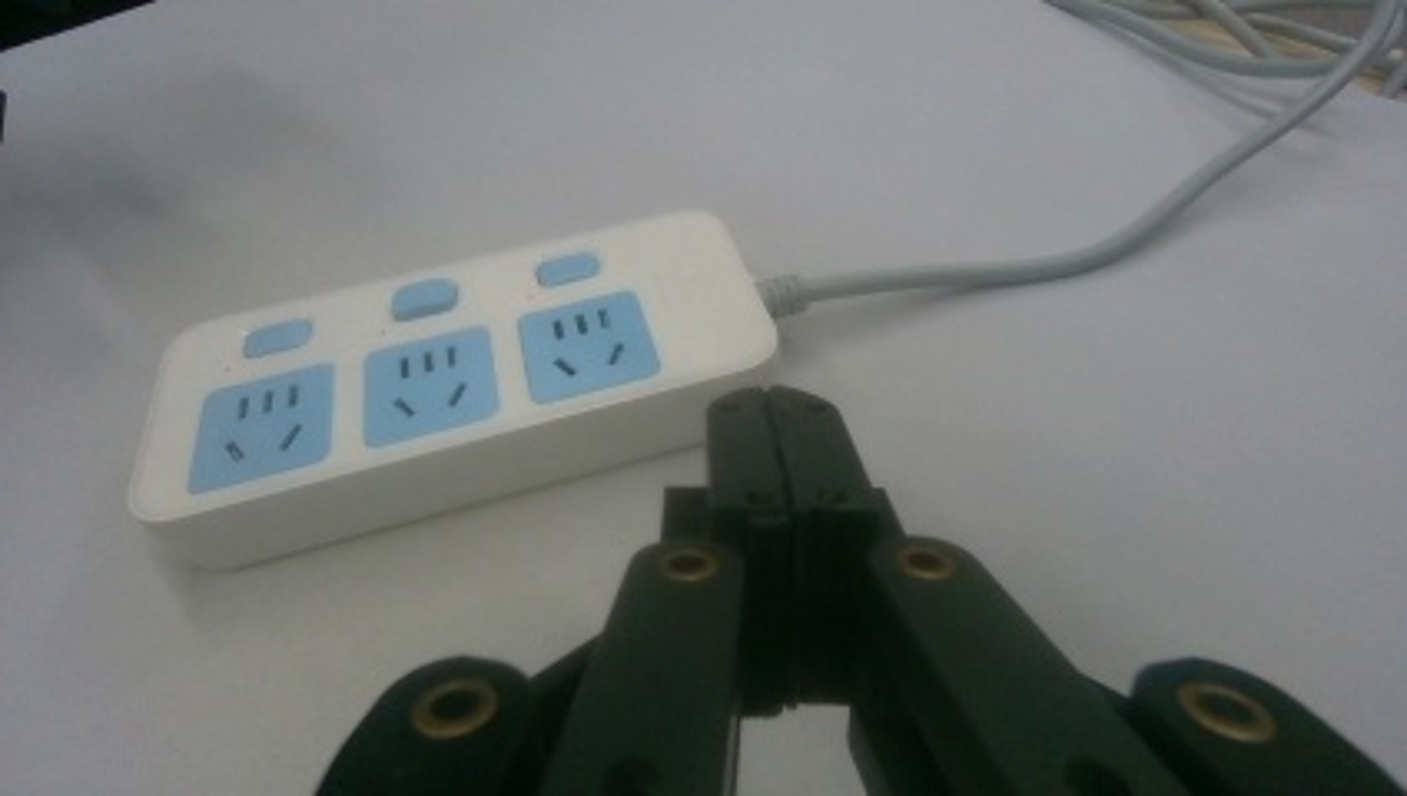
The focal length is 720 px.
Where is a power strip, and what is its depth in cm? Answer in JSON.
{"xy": [373, 406], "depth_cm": 18.5}
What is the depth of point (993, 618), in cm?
6.4
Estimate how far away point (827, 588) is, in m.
0.080
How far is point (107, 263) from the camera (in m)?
0.275
